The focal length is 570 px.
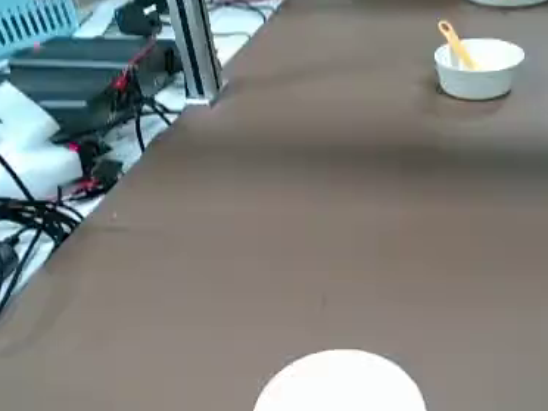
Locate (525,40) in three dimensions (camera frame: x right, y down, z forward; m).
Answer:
(0.407, -0.268, 0.920)

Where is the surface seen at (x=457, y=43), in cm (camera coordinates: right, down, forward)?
(25.9, -22.8, 81.1)

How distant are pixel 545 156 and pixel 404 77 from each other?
29.0cm

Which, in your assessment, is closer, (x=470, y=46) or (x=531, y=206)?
(x=531, y=206)

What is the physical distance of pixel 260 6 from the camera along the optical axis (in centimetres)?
126.6

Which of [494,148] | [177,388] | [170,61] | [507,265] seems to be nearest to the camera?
[177,388]

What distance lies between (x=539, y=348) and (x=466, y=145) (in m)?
0.321

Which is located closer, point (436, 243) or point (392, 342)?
point (392, 342)

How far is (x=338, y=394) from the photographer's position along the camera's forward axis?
0.194m

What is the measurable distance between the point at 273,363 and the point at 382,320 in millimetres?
96

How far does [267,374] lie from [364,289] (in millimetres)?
119

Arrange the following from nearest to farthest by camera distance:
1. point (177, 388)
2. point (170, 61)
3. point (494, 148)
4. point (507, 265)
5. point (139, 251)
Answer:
point (177, 388) < point (507, 265) < point (139, 251) < point (494, 148) < point (170, 61)

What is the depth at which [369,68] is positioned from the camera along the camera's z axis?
0.904 metres

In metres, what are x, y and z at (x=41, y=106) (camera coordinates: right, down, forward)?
(-0.300, -0.126, 0.794)

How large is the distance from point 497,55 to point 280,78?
323 millimetres

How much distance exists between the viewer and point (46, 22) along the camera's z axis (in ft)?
3.939

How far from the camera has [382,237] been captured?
1.798 feet

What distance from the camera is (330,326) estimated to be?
18.12 inches

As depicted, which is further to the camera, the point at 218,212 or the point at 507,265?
the point at 218,212

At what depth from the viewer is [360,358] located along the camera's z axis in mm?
205

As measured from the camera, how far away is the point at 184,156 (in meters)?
0.742

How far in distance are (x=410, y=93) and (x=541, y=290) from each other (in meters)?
0.424

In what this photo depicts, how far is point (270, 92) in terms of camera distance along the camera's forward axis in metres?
0.877
